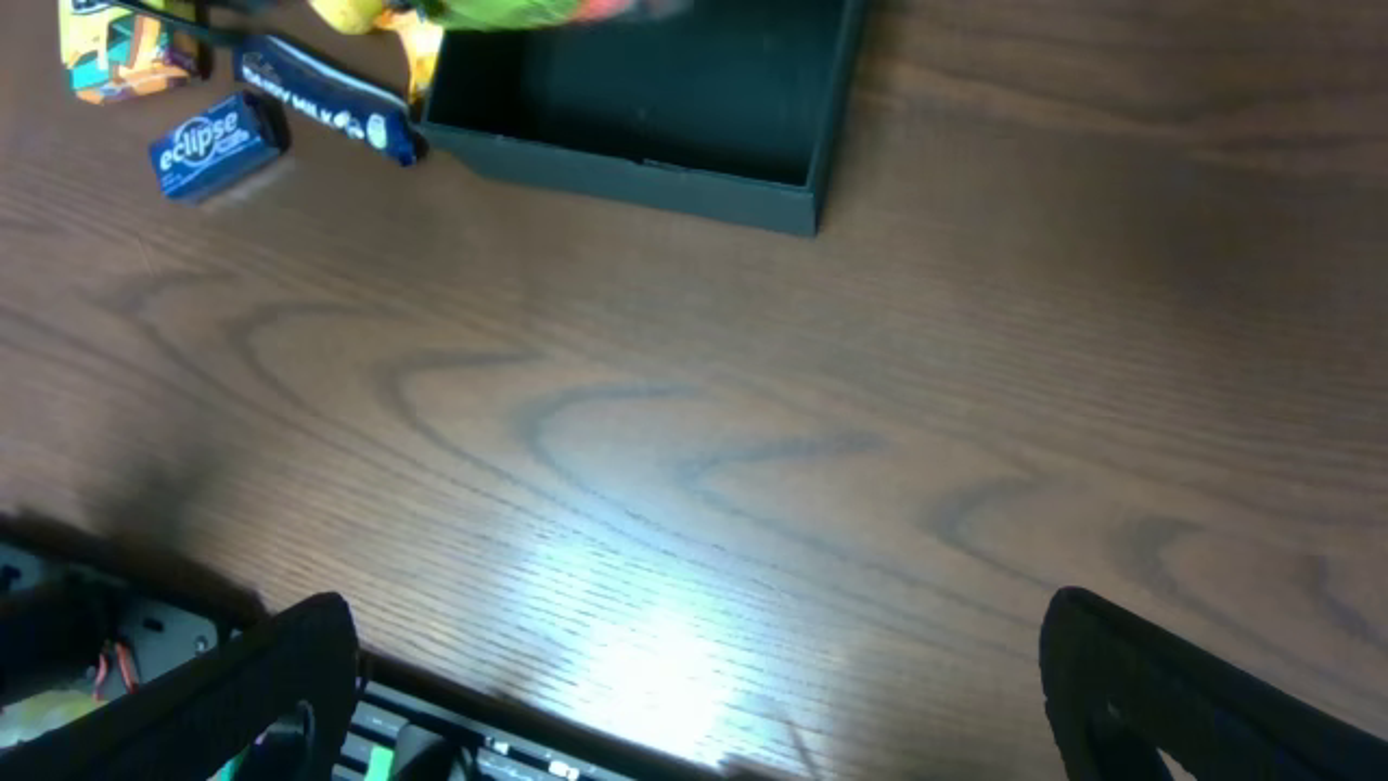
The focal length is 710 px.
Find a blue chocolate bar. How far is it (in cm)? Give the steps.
Location: (224, 142)
Edges: (194, 117), (231, 180)
Apparent size = √((231 − 194)² + (180 − 117)²) = 73 px
True size ≈ 4.3 cm
Depth = focal length × true size ÷ apparent size = 710 × 4.3 ÷ 73 = 41.8 cm
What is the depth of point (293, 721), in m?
0.083
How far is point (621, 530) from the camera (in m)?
0.400
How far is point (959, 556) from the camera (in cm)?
36.7
